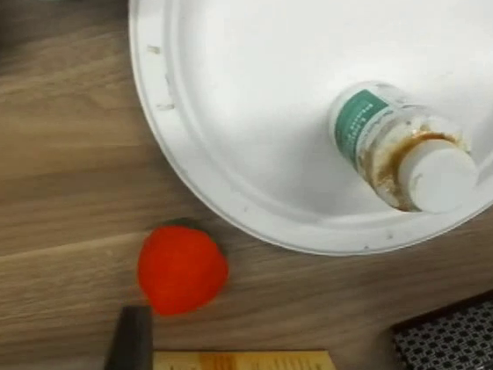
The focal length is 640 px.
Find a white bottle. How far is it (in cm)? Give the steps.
Position in the image: (395, 138)
Opposite edges: (376, 192), (427, 107)
Apparent size = √((427 − 376)² + (192 − 107)²) = 99 px
Real size ≈ 3.8 cm
Distance = focal length × real size ÷ apparent size = 640 × 3.8 ÷ 99 = 24.6 cm
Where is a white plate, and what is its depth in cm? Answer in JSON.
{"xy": [290, 9], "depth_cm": 30.4}
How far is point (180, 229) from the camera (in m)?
0.317
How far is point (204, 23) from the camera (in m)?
0.304
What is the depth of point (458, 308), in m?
0.370
